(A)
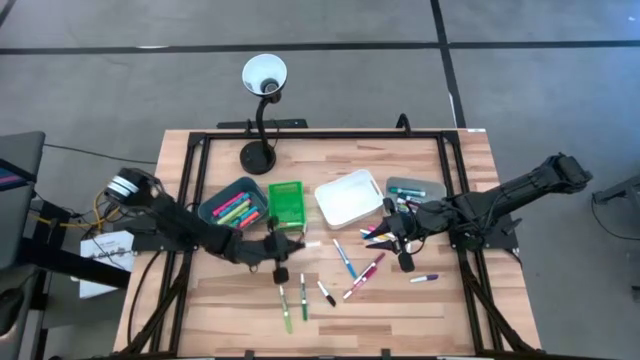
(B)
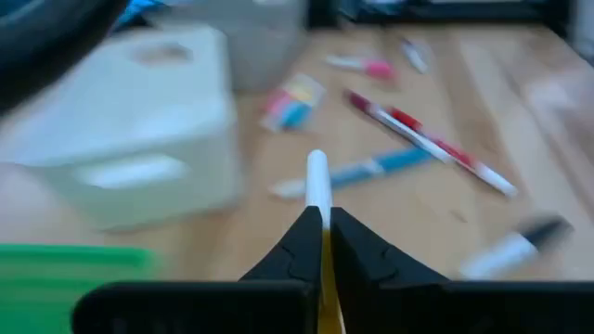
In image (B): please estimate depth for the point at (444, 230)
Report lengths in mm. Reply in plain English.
The photo places the point at (444, 230) at a depth of 218 millimeters.

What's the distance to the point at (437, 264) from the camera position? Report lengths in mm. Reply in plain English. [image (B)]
The point at (437, 264) has a depth from the camera of 200 millimeters.

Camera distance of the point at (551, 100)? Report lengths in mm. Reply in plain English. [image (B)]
Looking through the camera, the point at (551, 100) is about 325 millimeters away.

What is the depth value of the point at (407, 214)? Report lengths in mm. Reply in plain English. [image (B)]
Relative to the camera, the point at (407, 214) sits at a depth of 231 millimeters.

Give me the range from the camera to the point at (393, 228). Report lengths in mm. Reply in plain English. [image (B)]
The point at (393, 228) sits 223 millimeters from the camera.

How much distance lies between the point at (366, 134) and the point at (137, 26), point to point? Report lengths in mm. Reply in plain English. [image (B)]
The point at (137, 26) lies at a distance from the point at (366, 134) of about 545 millimeters.

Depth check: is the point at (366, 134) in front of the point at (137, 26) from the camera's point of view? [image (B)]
Yes

